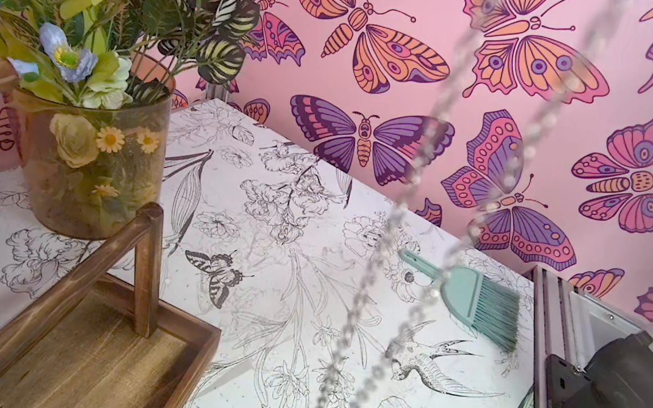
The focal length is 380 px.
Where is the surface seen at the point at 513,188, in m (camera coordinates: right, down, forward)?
(0.328, -0.024, 0.672)

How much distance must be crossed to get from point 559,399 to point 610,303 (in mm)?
310

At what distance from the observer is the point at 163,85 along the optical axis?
44.9 cm

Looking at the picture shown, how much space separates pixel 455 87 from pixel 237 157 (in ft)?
1.272

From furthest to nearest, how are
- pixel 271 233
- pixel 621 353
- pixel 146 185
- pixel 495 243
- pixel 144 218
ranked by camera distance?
pixel 495 243 → pixel 271 233 → pixel 146 185 → pixel 621 353 → pixel 144 218

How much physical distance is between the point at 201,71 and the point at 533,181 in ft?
1.809

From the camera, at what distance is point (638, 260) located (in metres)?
0.628

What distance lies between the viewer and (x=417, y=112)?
27.41 inches

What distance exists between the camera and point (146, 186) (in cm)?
45.2

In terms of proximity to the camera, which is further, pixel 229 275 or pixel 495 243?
pixel 495 243

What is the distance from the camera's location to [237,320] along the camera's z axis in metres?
0.427

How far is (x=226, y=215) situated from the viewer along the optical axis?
21.72 inches

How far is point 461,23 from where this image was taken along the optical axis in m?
0.614

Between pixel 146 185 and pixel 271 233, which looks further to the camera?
pixel 271 233

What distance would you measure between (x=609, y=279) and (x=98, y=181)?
79.3 cm

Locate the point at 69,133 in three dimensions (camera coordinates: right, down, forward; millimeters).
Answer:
(-249, -63, 371)

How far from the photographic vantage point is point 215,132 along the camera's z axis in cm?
71.9
